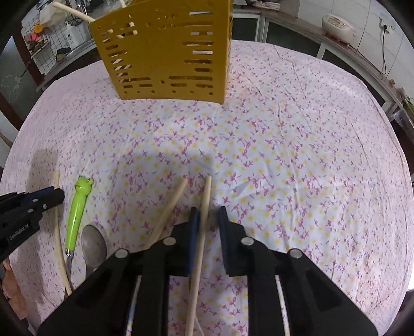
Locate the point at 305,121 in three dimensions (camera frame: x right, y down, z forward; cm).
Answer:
(12.0, -6.0, 16.3)

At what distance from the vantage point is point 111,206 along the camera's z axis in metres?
0.126

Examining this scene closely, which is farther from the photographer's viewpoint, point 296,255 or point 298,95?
point 298,95

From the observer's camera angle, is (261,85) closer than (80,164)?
No

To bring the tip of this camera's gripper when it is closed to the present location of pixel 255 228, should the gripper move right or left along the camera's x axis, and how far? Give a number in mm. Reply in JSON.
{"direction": "right", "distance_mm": 37}

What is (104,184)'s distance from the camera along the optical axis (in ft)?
0.444

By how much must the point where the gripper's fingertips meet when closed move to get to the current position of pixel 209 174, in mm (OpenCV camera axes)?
(1, -32, 9)

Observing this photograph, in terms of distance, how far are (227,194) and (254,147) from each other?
54mm

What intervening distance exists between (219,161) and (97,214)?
0.418 ft

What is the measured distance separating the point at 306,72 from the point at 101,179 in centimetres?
36.0

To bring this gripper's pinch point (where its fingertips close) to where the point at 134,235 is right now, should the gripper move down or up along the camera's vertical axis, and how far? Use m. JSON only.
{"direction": "down", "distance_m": 0.019}

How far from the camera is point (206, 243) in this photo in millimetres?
114

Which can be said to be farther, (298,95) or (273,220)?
(298,95)

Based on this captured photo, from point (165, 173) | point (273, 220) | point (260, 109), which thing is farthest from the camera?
point (260, 109)

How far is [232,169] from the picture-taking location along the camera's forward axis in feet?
0.458

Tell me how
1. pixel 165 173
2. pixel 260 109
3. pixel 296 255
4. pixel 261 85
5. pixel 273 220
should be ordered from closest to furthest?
pixel 296 255, pixel 273 220, pixel 165 173, pixel 260 109, pixel 261 85

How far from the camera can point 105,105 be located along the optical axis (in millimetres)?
188

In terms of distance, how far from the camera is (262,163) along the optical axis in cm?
14.1

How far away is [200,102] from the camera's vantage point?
0.583 ft

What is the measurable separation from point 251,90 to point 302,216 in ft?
0.535

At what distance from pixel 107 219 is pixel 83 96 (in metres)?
0.245

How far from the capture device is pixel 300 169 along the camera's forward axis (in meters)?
0.137

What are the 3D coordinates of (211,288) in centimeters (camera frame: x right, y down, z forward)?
(0.3, 9.2, 9.8)

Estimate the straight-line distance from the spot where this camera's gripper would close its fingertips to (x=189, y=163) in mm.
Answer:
48

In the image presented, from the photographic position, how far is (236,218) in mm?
122

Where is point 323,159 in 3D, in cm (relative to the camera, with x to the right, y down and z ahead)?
(12.6, -1.1, 14.0)

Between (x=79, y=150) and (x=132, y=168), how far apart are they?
0.097 meters
